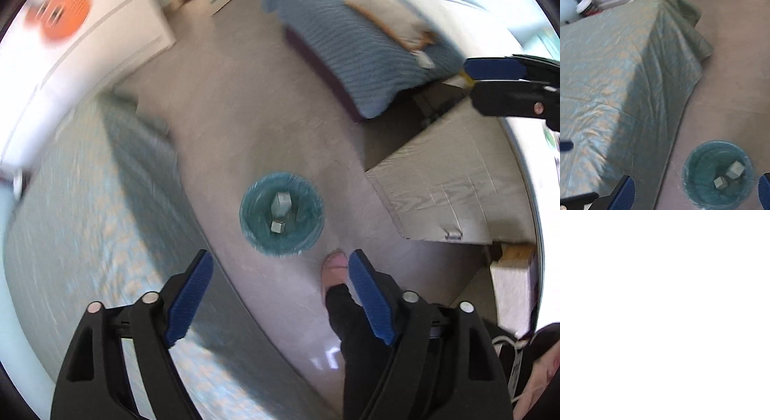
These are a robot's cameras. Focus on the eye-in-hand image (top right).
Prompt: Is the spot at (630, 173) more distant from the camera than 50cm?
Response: yes

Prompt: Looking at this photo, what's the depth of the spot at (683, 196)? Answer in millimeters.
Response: 861mm

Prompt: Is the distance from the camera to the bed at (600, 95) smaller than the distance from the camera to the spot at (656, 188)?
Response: yes

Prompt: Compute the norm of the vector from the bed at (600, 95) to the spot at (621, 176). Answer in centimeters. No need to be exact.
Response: 29cm

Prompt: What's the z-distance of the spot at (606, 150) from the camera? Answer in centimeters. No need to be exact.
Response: 63cm

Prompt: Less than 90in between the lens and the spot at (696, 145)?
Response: yes

